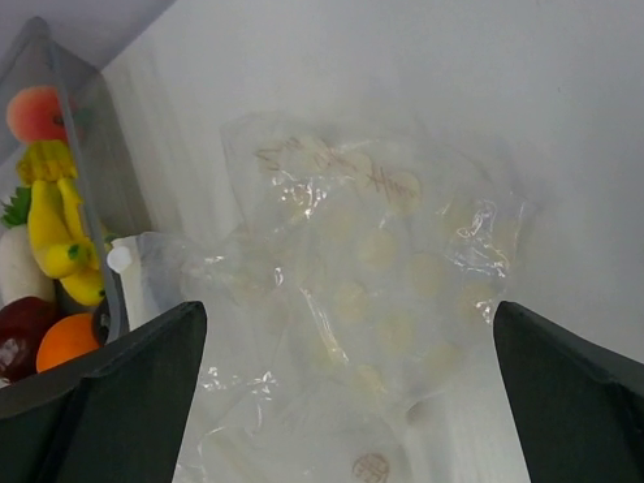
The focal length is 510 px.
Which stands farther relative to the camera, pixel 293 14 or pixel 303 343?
pixel 293 14

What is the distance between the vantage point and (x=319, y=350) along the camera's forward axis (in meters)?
0.368

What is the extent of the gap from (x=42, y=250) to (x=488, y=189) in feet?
1.290

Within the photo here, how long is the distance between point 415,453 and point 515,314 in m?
0.210

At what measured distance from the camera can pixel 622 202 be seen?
0.863 feet

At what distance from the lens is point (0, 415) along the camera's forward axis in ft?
0.238

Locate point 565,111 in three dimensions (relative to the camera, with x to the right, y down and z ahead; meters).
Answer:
(0.143, -0.076, 0.290)

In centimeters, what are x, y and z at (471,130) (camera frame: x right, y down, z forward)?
(9.7, -7.1, 32.5)

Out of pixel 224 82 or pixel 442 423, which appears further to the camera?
pixel 224 82

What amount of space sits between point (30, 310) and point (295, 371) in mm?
307

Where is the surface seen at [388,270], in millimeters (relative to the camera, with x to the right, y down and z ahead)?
(45, 20, 345)

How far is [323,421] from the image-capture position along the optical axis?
35.5cm

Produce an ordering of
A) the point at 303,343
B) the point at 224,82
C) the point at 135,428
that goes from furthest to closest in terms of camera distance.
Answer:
the point at 224,82 > the point at 303,343 > the point at 135,428

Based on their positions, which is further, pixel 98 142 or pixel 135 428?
pixel 98 142

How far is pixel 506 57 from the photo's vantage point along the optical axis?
319mm

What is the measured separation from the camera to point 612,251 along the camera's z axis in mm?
262

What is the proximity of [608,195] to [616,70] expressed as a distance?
0.073m

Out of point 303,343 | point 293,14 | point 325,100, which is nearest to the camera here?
point 303,343

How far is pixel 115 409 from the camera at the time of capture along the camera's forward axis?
9.6cm

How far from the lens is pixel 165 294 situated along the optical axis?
32.5 centimetres

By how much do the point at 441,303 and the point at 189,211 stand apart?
0.272 metres

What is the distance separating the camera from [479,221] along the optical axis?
311 mm

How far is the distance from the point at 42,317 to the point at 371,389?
362mm
